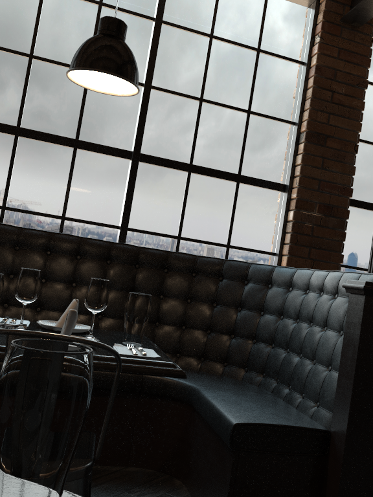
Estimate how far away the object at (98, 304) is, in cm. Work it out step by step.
Endpoints: (101, 278), (89, 338)
Physical span ≈ 24.6 cm
Span in the image = sqrt((101 - 89)^2 + (338 - 278)^2) = 61 px
Focal length ≈ 570 px
Depth = focal length * physical span / span in the image = 570 * 24.6 / 61 = 229.9 cm
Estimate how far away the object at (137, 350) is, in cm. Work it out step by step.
Endpoints: (113, 348), (156, 352)
Physical span ≈ 15.9 cm
Span in the image = sqrt((156 - 113)^2 + (352 - 348)^2) = 43 px
Depth = focal length * physical span / span in the image = 570 * 15.9 / 43 = 210.8 cm
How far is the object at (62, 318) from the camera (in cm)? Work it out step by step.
Endpoints: (39, 325), (89, 325)
Physical span ≈ 21.6 cm
Span in the image = 89 - 39 = 50 px
Depth = focal length * physical span / span in the image = 570 * 21.6 / 50 = 246.2 cm
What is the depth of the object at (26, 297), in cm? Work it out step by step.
Endpoints: (33, 268), (17, 329)
Physical span ≈ 24.4 cm
Span in the image = sqrt((33 - 17)^2 + (329 - 268)^2) = 63 px
Depth = focal length * physical span / span in the image = 570 * 24.4 / 63 = 220.8 cm
